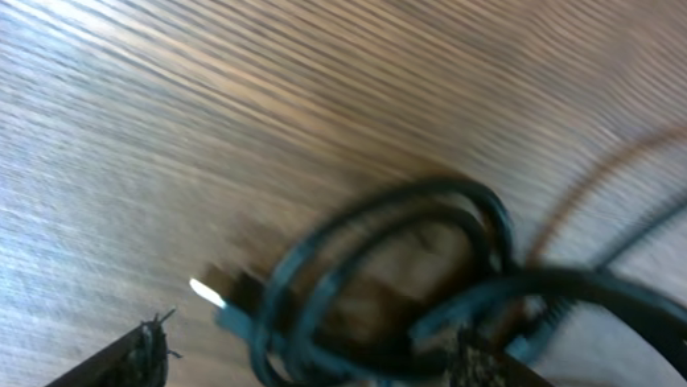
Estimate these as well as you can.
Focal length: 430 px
The real-world distance between point (70, 266) and point (171, 119) is approximately 5.9 cm.
The distance from the camera to point (264, 209) is 14.1 cm.
Seen from the camera, point (556, 28) lies at a depth of 14.5 cm.
The camera sees point (375, 44) at a depth of 13.5 cm.
From the camera's viewpoint, the closer of point (287, 320) and point (171, 119) is point (171, 119).
Point (613, 60) sits 15.2 cm from the camera.
Relative to the camera, point (70, 266) sits at a depth of 13.3 cm.
The segment joining point (613, 60) and point (287, 320) has a length of 14.5 cm.
